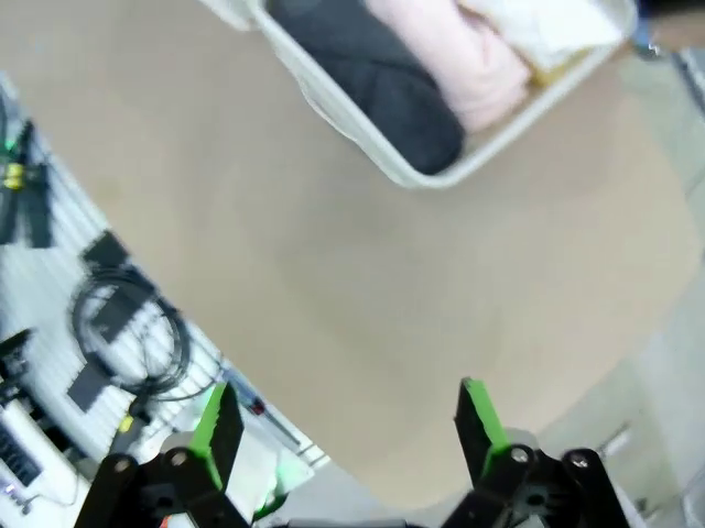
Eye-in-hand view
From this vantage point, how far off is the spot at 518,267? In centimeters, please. It's about 43.0 centimeters away.
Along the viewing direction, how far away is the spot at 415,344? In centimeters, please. Depth: 45.0 centimeters.
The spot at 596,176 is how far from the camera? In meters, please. Maybe 0.405 meters.
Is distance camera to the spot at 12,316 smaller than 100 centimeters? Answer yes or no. yes
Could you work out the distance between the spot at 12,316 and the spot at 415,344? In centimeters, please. Roughly 78.0 centimeters.
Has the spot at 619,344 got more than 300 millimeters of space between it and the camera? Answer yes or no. yes
